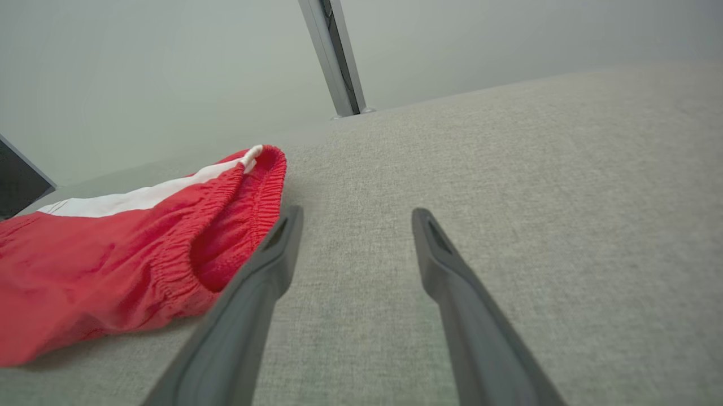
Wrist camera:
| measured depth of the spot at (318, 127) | 34.3 centimetres |
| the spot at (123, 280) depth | 15.1 centimetres |
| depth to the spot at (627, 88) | 23.5 centimetres |
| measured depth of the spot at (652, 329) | 10.2 centimetres |
